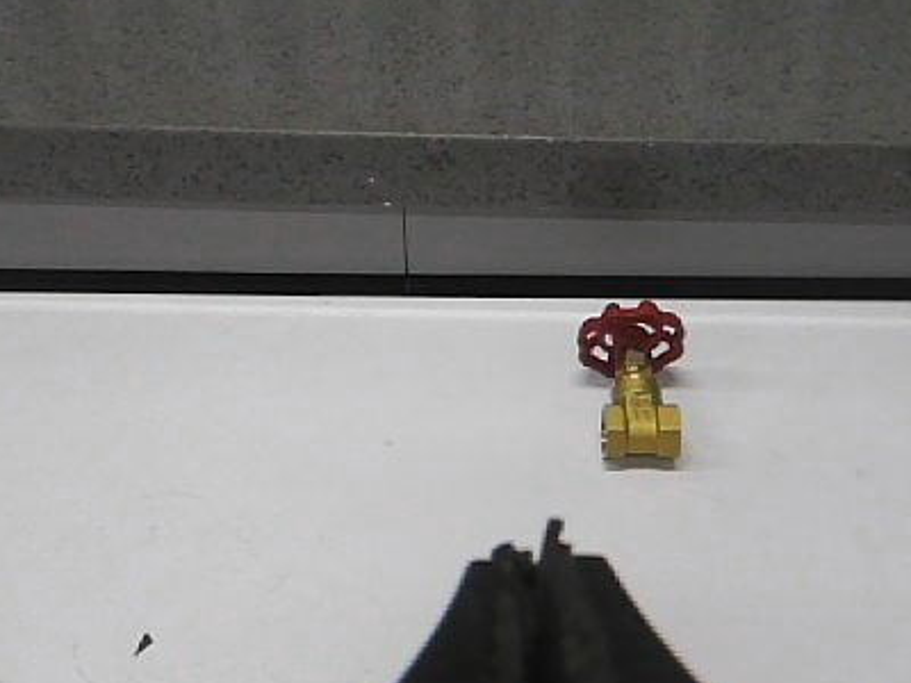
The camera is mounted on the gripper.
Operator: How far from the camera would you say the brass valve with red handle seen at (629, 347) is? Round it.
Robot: 21 in
